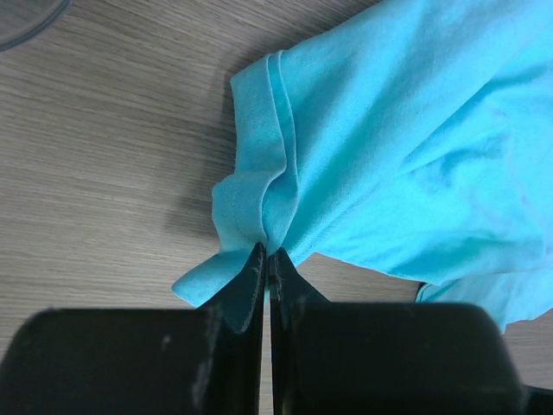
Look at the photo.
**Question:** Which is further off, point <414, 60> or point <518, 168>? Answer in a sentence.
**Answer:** It's point <518, 168>.

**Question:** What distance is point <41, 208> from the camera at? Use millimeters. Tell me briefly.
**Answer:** Roughly 184mm.

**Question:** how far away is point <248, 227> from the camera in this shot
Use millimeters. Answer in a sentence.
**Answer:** Point <248, 227> sits about 160mm away.

